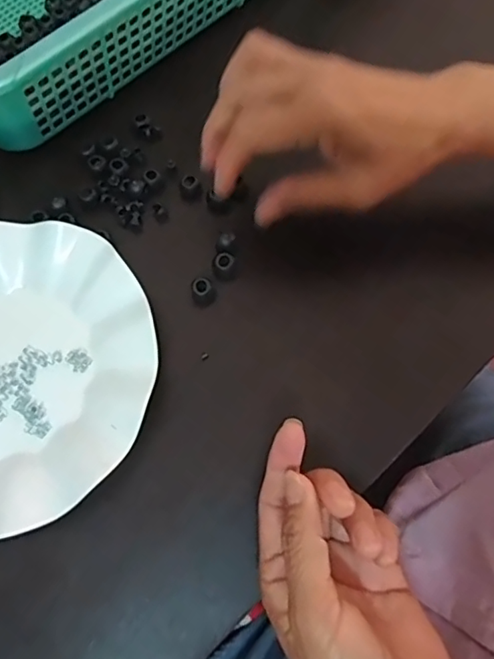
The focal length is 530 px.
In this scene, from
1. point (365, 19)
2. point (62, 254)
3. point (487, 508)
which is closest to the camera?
point (62, 254)

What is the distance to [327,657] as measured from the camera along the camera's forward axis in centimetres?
23.5

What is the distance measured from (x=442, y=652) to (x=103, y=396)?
0.210m

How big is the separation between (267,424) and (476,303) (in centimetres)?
16.3

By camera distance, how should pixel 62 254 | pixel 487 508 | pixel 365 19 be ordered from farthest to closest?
pixel 365 19
pixel 487 508
pixel 62 254

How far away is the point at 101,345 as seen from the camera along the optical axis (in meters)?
0.330

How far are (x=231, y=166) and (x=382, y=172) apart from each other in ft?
0.267

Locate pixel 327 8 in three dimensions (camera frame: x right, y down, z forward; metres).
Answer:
(0.094, -0.377, 0.577)

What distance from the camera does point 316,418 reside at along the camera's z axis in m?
0.331

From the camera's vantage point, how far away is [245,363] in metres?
0.339

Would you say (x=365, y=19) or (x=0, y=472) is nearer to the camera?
(x=0, y=472)

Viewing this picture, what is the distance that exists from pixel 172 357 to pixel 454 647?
0.761ft

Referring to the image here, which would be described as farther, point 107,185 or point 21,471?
point 107,185

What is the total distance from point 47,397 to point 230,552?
139 millimetres

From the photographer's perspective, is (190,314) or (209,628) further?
(190,314)

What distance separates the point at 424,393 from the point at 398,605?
0.380ft

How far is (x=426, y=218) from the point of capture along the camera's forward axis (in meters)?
0.392

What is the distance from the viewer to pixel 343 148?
0.891 ft

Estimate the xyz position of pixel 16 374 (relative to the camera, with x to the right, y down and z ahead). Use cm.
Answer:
(-14.5, 2.6, 32.6)

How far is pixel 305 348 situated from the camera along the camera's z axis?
1.133 feet

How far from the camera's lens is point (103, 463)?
0.299 meters

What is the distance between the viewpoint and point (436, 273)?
1.227ft

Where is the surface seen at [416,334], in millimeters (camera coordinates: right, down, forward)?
(110, 0, 354)
